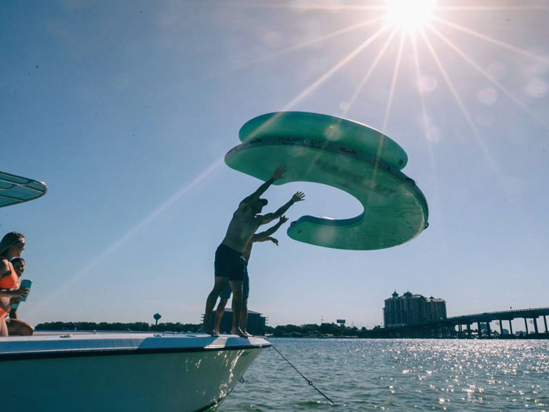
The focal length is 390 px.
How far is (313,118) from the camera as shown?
6.61 m

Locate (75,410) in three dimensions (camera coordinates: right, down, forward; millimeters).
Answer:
(-1870, 1918, 3668)

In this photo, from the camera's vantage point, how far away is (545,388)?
1357 cm

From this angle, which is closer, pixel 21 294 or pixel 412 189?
pixel 21 294

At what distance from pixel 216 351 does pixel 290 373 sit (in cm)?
1217

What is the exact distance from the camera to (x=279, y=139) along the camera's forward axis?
669 cm

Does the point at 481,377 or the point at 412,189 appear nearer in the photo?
the point at 412,189

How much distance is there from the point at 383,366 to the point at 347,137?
775 inches

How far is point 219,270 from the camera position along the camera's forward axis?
19.6 ft

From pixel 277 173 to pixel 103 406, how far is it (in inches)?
151

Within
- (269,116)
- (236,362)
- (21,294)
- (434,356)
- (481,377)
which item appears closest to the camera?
(21,294)

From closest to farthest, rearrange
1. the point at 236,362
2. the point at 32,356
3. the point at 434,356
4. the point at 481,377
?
1. the point at 32,356
2. the point at 236,362
3. the point at 481,377
4. the point at 434,356

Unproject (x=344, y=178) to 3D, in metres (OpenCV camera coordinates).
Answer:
(1.30, -0.51, 7.23)

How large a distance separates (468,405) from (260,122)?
27.4ft

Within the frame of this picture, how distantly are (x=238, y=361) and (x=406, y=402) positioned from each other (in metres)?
5.81

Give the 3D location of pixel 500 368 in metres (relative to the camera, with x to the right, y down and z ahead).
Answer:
(13.20, 9.47, 22.75)

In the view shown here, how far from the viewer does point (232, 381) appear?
593 cm

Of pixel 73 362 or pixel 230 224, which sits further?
pixel 230 224

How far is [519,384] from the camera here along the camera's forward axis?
46.9ft

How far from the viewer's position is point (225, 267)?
597 centimetres

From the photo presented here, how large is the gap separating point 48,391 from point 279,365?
1778 cm

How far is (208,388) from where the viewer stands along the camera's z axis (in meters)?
5.16

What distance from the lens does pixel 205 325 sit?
589 centimetres
